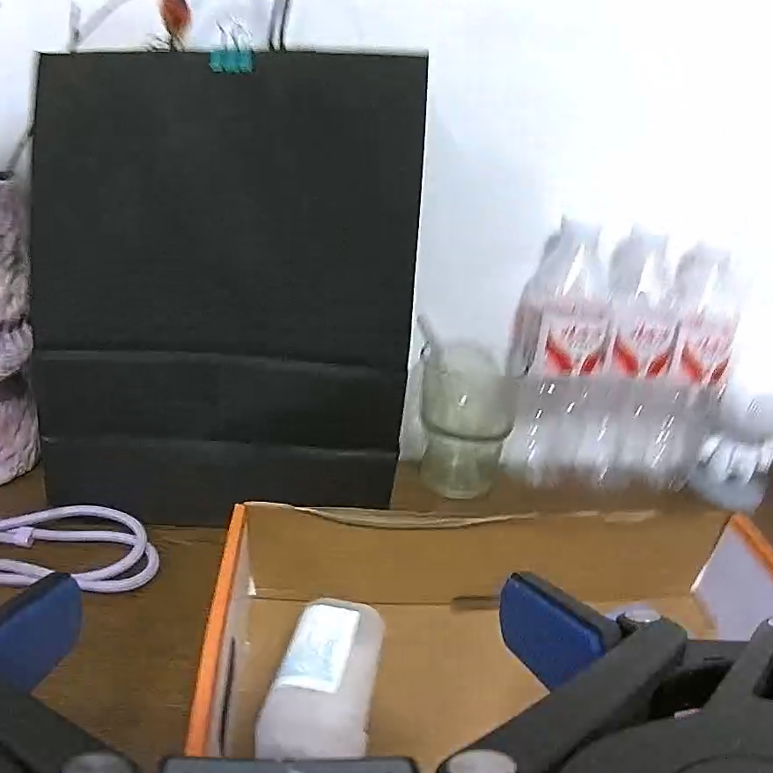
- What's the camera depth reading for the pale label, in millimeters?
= 266
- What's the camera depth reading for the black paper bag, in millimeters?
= 412
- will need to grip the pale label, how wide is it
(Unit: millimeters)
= 27
